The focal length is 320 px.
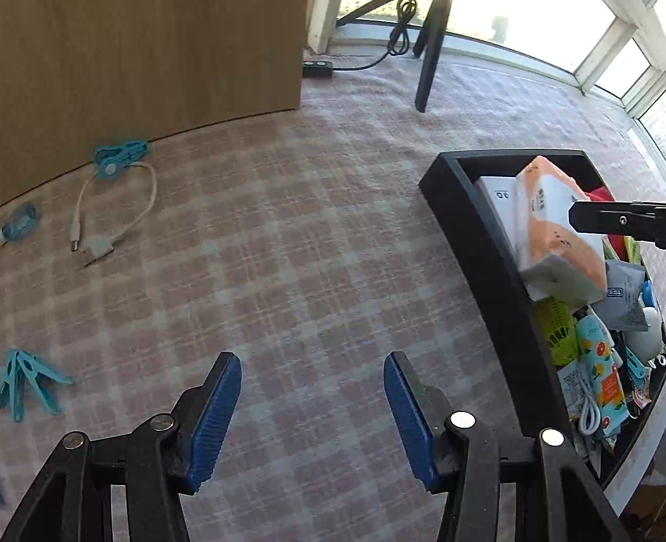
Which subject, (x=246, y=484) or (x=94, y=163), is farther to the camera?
(x=94, y=163)

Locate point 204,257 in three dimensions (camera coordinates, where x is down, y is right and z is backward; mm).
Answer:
(-11, -99, -235)

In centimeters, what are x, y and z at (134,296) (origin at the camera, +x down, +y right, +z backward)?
(1.9, -15.1, -21.1)

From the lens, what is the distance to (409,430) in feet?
0.276

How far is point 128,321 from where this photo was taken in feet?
0.666

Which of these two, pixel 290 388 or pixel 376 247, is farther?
pixel 376 247

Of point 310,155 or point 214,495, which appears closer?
point 214,495

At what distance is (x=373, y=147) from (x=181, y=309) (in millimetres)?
242

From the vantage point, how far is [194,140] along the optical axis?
0.274 m

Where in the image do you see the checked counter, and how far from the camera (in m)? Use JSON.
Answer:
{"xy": [293, 243], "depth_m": 0.256}

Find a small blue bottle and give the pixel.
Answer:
(17, 223)

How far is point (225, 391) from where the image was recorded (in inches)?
3.62

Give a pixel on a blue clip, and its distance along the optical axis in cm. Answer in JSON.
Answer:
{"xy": [118, 157], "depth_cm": 24.1}

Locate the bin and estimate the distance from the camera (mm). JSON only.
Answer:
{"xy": [475, 243], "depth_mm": 256}

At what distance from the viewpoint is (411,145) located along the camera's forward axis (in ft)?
1.084

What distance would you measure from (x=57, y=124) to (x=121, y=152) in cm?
7.6

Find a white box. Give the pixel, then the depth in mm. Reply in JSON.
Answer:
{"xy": [496, 202], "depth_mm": 270}

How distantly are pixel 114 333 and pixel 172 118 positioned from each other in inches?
7.86

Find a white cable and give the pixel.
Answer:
(101, 246)

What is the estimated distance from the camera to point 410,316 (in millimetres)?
254

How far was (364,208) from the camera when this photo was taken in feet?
0.930

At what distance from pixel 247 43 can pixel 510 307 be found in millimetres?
318

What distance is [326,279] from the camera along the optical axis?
0.821 feet
